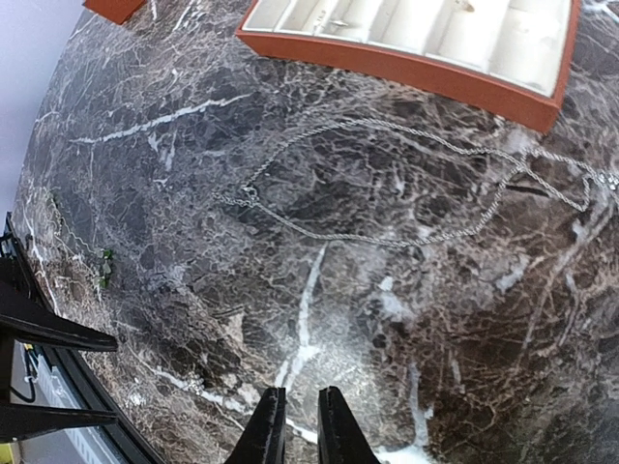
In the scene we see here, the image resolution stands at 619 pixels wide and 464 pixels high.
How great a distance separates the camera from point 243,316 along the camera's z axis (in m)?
0.157

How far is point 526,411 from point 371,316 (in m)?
0.074

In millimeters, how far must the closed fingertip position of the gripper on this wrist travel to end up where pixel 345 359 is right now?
40

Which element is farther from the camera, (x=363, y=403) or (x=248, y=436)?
(x=363, y=403)

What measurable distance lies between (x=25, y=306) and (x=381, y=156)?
0.565ft

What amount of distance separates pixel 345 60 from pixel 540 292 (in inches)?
4.86

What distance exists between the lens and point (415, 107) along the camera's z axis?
0.126 m

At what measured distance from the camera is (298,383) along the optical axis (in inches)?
5.44

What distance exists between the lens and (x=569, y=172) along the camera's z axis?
9.3 cm

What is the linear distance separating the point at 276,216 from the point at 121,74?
244 mm

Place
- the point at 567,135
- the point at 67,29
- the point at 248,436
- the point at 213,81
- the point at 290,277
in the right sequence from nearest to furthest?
the point at 248,436
the point at 567,135
the point at 290,277
the point at 213,81
the point at 67,29

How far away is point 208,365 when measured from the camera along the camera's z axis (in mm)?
165

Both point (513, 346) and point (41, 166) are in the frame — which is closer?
point (513, 346)

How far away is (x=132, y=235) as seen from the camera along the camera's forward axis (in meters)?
0.213

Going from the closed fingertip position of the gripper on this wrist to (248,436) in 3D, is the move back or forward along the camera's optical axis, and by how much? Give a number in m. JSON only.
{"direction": "back", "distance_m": 0.028}

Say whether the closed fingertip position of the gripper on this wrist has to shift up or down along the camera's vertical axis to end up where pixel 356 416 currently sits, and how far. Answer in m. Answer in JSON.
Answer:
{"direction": "down", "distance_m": 0.025}

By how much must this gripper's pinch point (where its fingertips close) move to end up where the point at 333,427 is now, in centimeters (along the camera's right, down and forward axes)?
(0.7, -0.6, -2.5)

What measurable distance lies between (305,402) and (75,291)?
275 mm

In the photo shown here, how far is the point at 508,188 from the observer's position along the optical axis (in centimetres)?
10.5

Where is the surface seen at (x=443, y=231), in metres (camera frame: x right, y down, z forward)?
(0.053, -0.001, 0.116)

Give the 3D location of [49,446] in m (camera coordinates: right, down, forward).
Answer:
(-0.347, 0.296, 0.301)

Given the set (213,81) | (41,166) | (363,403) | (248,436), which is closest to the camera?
(248,436)

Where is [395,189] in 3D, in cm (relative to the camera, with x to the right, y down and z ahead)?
(3.8, -1.7, 12.7)

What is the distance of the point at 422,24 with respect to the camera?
0.397ft

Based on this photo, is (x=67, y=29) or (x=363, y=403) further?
(x=67, y=29)

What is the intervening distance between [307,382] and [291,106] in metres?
0.130

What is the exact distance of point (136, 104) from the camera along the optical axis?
9.28 inches
